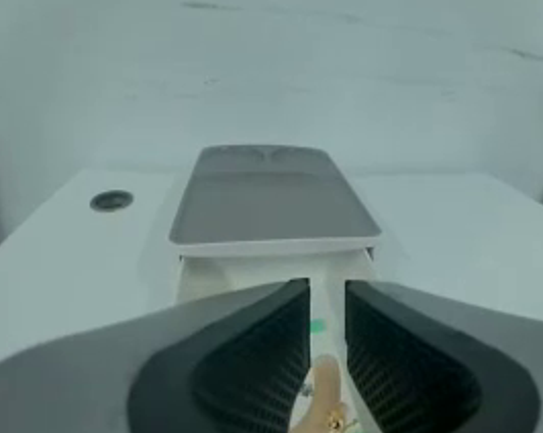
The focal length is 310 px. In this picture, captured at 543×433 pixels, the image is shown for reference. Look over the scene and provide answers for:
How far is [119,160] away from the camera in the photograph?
0.573 metres

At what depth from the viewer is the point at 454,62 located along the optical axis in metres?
0.508

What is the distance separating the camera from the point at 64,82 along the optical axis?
490 mm

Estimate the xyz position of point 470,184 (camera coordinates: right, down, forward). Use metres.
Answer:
(0.417, -0.050, 0.566)

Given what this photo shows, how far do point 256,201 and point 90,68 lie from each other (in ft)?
1.354

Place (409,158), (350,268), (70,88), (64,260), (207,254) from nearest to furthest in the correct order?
(207,254) < (350,268) < (64,260) < (70,88) < (409,158)

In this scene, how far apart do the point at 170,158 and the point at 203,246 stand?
36.1 centimetres

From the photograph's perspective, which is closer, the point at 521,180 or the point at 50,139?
the point at 50,139

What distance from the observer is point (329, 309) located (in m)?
0.304

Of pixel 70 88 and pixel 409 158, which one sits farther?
pixel 409 158

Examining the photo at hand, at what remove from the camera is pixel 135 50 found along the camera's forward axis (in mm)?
472

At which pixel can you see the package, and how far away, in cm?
(331, 415), 19.7 cm

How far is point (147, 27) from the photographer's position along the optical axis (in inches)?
17.85

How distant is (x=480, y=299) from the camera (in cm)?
31.8

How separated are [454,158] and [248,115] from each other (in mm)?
476

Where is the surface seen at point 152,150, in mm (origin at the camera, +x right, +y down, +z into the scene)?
(-226, -116, 567)

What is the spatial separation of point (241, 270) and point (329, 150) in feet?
1.177

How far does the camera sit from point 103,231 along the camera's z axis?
0.419 metres
